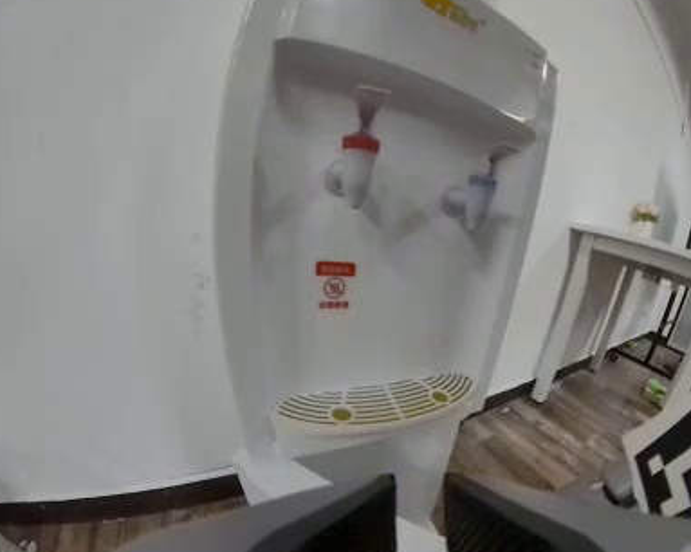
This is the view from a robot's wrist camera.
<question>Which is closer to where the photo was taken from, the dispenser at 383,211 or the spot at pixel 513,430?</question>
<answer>dispenser at 383,211</answer>
